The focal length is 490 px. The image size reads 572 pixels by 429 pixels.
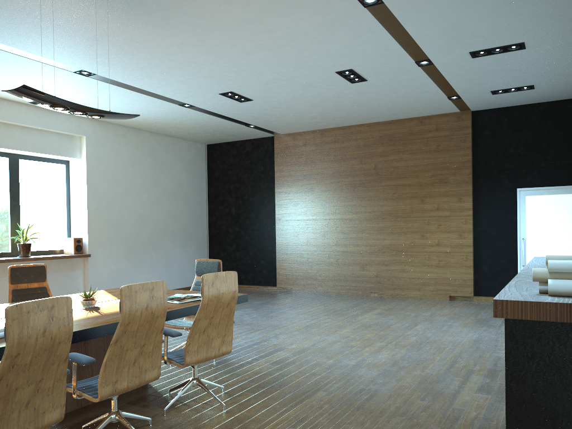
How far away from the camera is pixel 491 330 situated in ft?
22.8

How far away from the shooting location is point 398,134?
10267 millimetres

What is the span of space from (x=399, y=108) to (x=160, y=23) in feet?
17.4

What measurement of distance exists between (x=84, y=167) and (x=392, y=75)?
6.07 meters

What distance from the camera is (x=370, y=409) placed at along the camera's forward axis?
3970 millimetres

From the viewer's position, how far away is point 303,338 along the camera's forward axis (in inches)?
260

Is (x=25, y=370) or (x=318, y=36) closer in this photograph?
(x=25, y=370)

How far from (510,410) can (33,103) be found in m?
4.19

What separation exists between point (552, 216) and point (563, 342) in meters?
8.65

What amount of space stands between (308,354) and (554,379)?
175 inches

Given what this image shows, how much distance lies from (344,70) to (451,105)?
308 centimetres

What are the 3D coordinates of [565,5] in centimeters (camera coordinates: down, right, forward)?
(-238, 287, 509)

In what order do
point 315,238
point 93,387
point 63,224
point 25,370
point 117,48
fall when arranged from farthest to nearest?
point 315,238 → point 63,224 → point 117,48 → point 93,387 → point 25,370

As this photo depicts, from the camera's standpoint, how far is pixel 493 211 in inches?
374

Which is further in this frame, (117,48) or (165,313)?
(117,48)

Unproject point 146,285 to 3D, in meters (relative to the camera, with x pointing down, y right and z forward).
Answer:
(0.32, -0.93, 3.27)

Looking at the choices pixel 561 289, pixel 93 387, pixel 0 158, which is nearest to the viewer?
pixel 561 289

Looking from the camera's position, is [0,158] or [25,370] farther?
[0,158]

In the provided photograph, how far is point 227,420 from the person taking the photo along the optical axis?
3.79 metres

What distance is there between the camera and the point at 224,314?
4.12 meters

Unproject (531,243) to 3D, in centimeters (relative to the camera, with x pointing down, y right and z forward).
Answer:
(12, 457, 920)

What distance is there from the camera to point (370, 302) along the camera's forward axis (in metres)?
9.77

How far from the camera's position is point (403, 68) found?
700 cm
